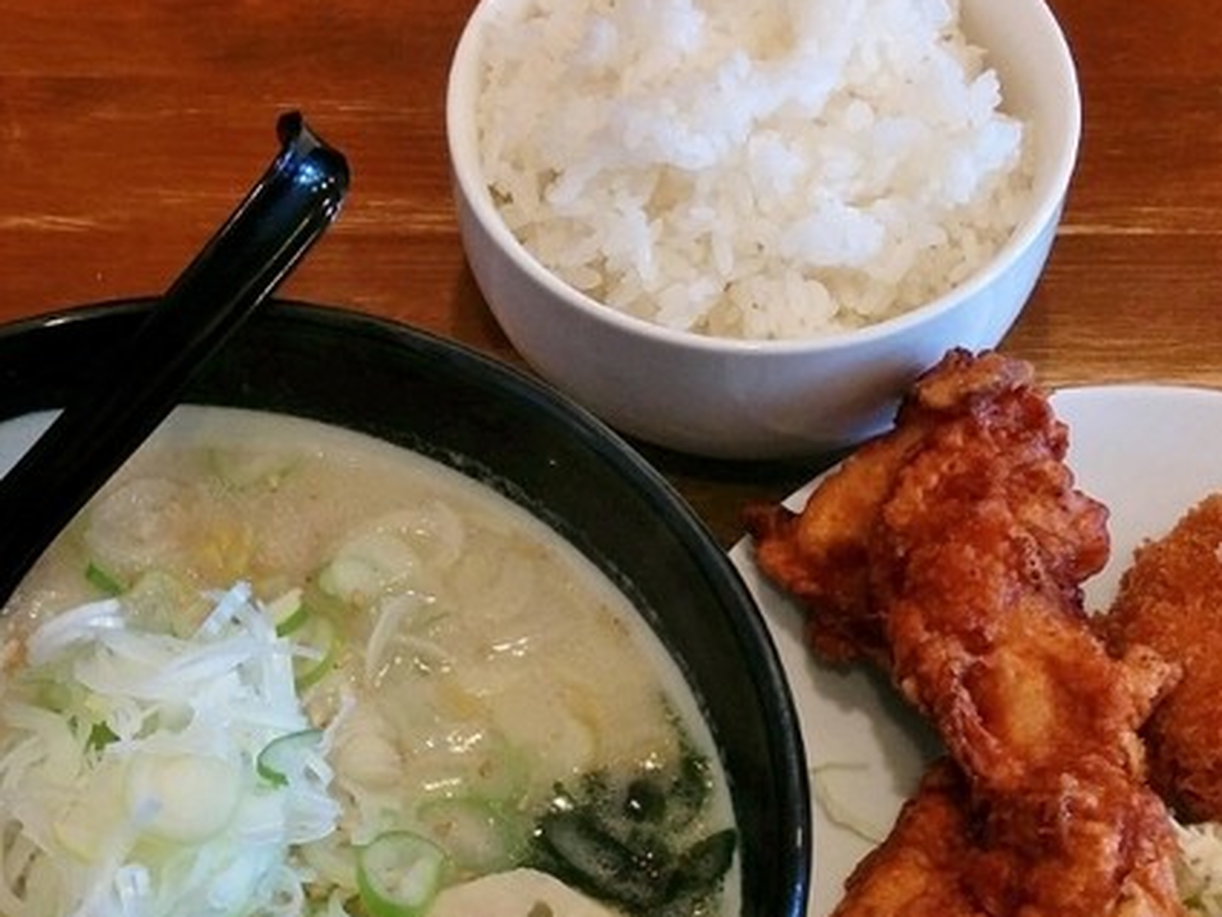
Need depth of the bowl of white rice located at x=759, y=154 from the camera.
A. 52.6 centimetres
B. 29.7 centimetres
A. 52.6 centimetres
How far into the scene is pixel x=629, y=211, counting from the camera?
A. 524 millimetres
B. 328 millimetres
A. 524 millimetres
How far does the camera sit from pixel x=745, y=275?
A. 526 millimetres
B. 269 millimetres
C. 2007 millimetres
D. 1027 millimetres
A. 526 millimetres
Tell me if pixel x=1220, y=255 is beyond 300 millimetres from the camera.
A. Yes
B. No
A. Yes
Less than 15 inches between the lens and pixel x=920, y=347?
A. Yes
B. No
B. No
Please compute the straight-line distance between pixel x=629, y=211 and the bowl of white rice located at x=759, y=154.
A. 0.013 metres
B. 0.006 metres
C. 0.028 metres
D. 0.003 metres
C. 0.028 metres
